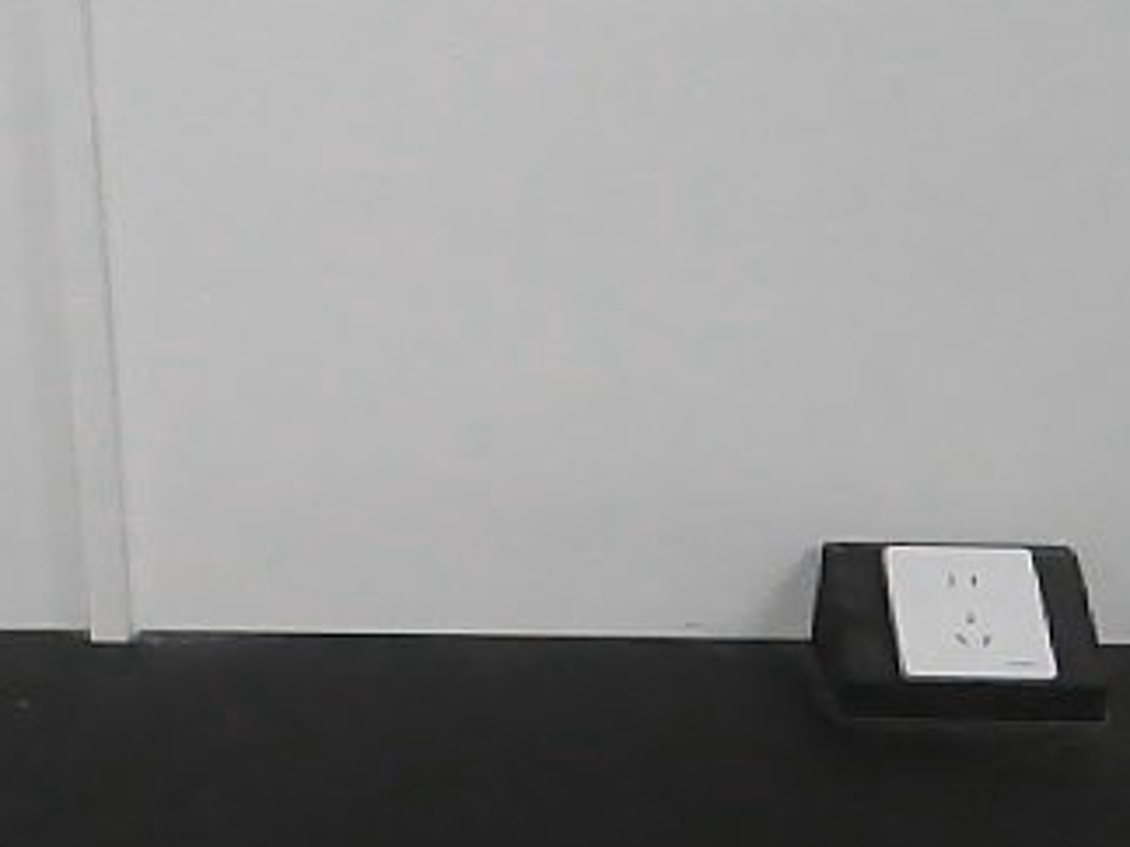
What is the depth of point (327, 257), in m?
0.97
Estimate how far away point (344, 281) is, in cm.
98.4
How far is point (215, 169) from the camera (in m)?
0.96
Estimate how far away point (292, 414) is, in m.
1.01
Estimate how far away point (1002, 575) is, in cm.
100.8
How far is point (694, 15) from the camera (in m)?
0.91
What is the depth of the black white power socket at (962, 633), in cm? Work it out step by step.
True size ~ 10.9 cm
Endpoints: (962, 544), (962, 722)
Size in the image = 722 - 544 = 178 px
Focal length ~ 1720 px
Depth = focal length * true size / size in the image = 1720 * 10.9 / 178 = 105.3 cm
